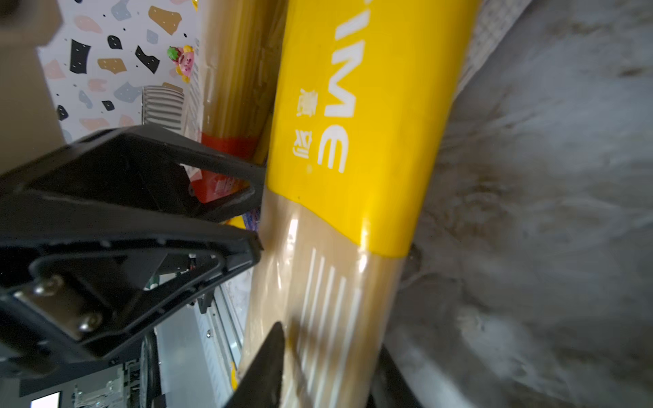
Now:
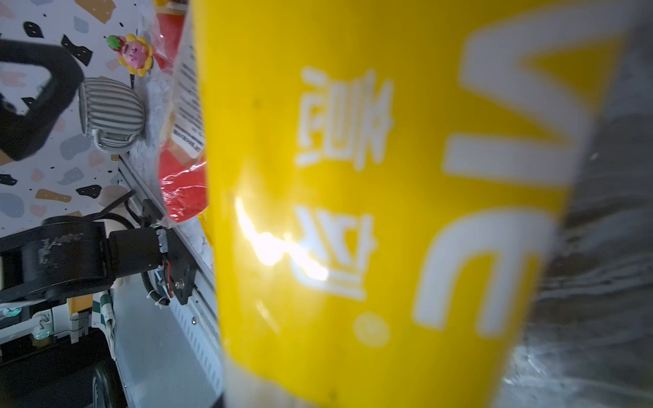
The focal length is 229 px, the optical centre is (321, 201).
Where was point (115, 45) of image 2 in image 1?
[174, 56]
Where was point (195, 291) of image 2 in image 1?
[213, 301]
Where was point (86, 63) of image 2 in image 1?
[153, 71]
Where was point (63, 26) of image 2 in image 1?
[138, 38]
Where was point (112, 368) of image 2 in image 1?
[154, 340]
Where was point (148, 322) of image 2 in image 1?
[178, 314]
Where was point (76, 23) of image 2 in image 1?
[148, 36]
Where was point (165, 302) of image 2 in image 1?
[192, 302]
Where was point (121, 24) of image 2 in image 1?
[185, 35]
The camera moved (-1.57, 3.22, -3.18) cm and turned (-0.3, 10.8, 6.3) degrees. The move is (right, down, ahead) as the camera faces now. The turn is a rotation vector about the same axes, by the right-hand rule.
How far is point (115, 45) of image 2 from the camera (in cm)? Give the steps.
Match in image 1: (174, 56)
Lens distortion: small, but non-square pixels can throw off triangulation
Depth by eye ≈ 36.5 cm
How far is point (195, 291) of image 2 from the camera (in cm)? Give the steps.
Match in image 1: (213, 301)
Lens distortion: small
Corrected for the turn = (213, 301) rotated by (0.3, -10.8, -6.3) degrees = (168, 326)
Disparity in y = 326 − 291 = 35 px
Pixels from centre = 326 − 201 = 125 px
Depth = (focal length × move down − pixels from centre × move ahead) / disparity = (229 × 3.22 − 125 × (-3.18)) / 35 = (737.38 − (-397.5)) / 35 = 1134.88 / 35 = 32.4 cm
